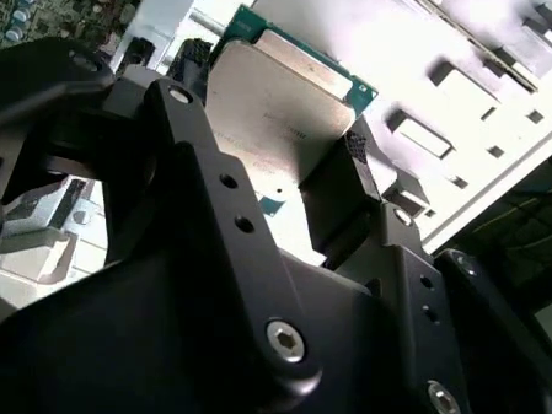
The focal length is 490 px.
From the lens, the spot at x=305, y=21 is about 13.6 in away.
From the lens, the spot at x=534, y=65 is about 15.2 in away.
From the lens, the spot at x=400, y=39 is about 14.3 in away.
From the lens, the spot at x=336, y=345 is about 3.4 in away.
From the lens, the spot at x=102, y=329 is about 2.5 in away.
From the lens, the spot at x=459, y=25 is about 14.2 in away.
